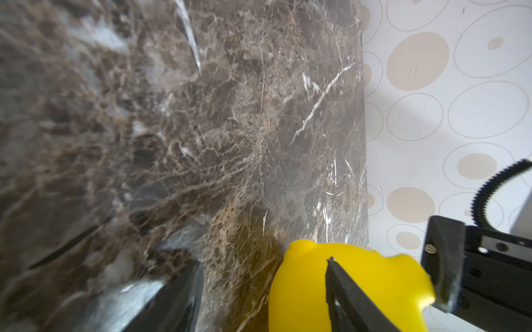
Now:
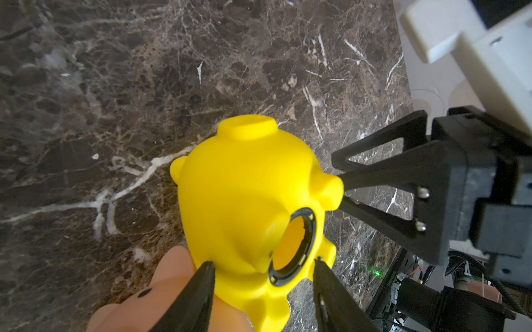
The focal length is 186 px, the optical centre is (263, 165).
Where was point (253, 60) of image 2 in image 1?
[300, 194]
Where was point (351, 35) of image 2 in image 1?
[348, 154]
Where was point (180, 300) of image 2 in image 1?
on the gripper
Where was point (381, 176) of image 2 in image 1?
moved
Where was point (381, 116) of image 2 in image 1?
[355, 216]
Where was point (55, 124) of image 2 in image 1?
out of view
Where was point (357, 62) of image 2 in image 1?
[349, 176]
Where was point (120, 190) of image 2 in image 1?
out of view
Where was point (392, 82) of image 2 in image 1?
[361, 185]
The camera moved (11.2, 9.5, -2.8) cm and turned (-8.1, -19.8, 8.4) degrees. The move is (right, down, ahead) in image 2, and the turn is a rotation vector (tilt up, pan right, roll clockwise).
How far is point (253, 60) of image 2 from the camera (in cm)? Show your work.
Same point in image 1: (300, 194)
Lens distortion: small, but non-square pixels can throw off triangulation
Depth ~ 19.5 cm
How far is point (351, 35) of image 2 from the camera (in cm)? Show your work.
Same point in image 1: (348, 154)
Lens distortion: small, but non-square pixels can throw off triangulation
Depth ~ 28.2 cm
